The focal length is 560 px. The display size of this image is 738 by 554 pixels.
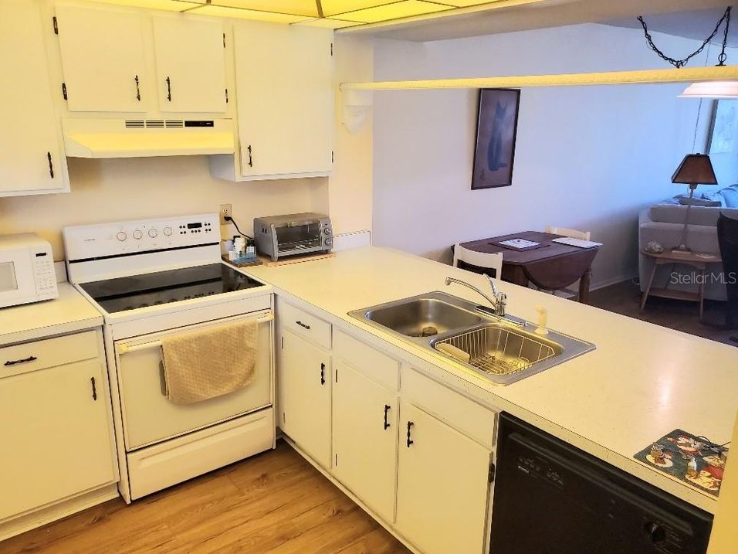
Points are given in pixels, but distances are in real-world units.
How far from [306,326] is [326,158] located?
3.43ft

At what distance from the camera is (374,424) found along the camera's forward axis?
2253mm

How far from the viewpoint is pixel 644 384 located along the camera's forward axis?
5.69ft

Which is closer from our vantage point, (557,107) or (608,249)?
(557,107)

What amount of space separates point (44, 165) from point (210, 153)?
2.23ft

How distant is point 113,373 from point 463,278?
5.42ft

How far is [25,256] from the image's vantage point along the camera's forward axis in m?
2.32

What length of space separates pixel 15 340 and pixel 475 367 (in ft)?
5.59

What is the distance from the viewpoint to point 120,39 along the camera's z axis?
7.88ft

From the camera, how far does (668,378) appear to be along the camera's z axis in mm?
1769

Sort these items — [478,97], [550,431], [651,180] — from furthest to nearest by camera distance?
[651,180] > [478,97] > [550,431]

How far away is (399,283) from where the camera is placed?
9.01 ft

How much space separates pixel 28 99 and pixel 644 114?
18.5 feet

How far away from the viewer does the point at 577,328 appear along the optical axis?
216 centimetres

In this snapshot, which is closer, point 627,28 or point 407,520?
point 407,520

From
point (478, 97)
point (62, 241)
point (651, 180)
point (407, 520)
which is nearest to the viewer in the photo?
point (407, 520)

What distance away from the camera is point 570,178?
5.30 m

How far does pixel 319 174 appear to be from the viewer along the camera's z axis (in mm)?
3133

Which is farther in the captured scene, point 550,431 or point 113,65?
point 113,65

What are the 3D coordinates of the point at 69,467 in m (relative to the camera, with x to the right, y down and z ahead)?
(-1.26, 0.80, 2.37)

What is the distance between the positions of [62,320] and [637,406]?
2.09 meters

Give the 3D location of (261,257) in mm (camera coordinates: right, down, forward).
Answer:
(-610, -109, 3193)

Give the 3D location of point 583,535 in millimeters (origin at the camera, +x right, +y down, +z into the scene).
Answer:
(575, 694, 1512)
